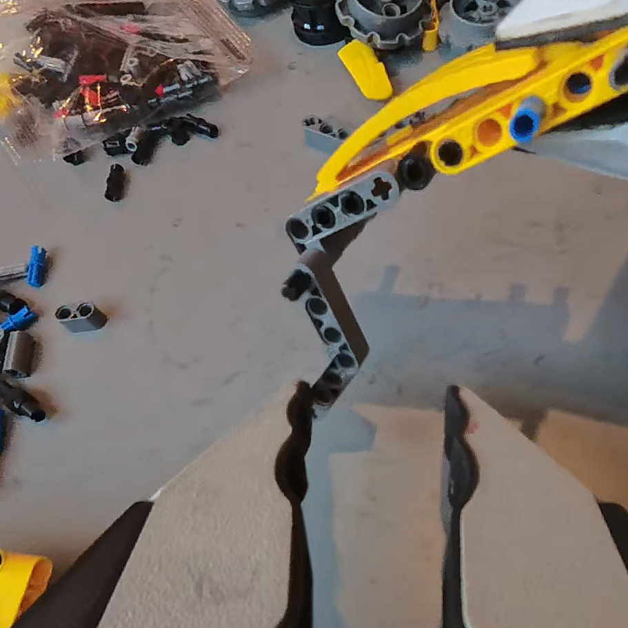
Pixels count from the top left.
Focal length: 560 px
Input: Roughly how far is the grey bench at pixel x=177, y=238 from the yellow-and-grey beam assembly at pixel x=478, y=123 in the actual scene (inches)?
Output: 6.0 in.
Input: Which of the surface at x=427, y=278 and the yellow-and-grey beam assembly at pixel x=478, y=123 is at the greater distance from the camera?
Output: The surface at x=427, y=278.
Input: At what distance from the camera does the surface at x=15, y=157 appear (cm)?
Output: 28.9 cm.
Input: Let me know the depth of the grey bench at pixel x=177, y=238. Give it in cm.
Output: 23.8 cm.
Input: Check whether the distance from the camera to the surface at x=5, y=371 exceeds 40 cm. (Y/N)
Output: N.
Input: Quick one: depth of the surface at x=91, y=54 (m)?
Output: 0.294 m.
